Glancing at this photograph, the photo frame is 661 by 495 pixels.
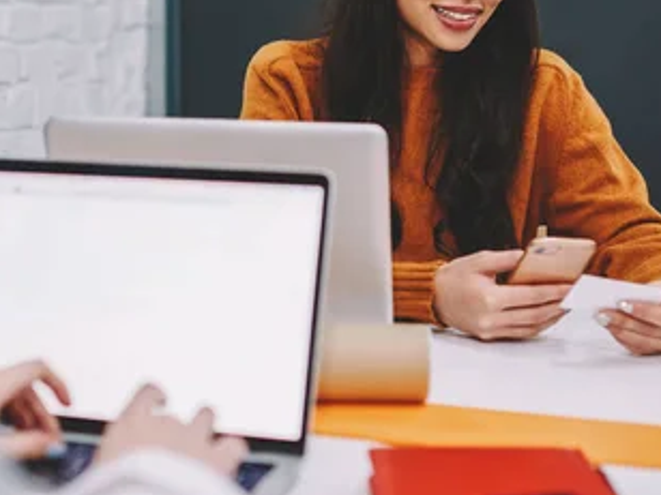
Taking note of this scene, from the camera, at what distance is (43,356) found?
95cm

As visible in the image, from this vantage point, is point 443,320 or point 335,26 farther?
point 335,26

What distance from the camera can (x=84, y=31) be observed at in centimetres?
235

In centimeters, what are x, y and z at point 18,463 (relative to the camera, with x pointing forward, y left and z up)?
(83, 22, -15)

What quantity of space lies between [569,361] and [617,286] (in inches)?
13.9

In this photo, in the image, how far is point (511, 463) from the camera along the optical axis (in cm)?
87

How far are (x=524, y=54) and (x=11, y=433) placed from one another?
1229mm

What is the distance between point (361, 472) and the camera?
0.94 metres

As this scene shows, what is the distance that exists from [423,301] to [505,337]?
0.11 m

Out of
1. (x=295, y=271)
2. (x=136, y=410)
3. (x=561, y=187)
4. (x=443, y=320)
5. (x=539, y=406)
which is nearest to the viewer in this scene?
(x=136, y=410)

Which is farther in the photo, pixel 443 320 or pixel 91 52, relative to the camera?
pixel 91 52

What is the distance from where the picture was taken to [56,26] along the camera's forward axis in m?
2.22

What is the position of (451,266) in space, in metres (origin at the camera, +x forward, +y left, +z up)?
(1.31, -0.13, -0.02)

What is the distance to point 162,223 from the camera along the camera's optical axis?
95 cm

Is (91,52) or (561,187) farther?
(91,52)

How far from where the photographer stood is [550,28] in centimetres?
251

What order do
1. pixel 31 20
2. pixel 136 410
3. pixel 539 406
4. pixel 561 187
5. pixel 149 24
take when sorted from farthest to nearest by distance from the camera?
pixel 149 24
pixel 31 20
pixel 561 187
pixel 539 406
pixel 136 410

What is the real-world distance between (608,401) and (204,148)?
455mm

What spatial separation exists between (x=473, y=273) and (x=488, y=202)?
0.54m

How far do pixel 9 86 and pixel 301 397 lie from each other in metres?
1.34

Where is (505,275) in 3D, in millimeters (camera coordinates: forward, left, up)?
(1334, -197, -31)

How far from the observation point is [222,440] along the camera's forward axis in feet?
2.71

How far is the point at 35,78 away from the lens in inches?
84.9
